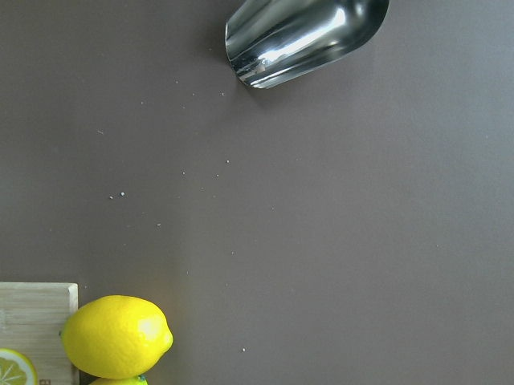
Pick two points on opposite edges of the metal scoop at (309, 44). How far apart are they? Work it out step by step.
Physical size ≈ 12.1 cm
Edge pixels: (226, 44), (364, 44)
Size in pixels = 364 − 226 = 138 px
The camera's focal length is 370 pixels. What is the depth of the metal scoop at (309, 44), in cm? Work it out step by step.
Distance = focal length × physical size ÷ size in pixels = 370 × 12.1 ÷ 138 = 32.4 cm
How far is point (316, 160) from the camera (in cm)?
35.7
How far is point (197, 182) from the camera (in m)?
0.353
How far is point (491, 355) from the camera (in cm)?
37.1
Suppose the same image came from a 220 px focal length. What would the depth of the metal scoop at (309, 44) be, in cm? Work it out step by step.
Distance = focal length × physical size ÷ size in pixels = 220 × 12.1 ÷ 138 = 19.3 cm
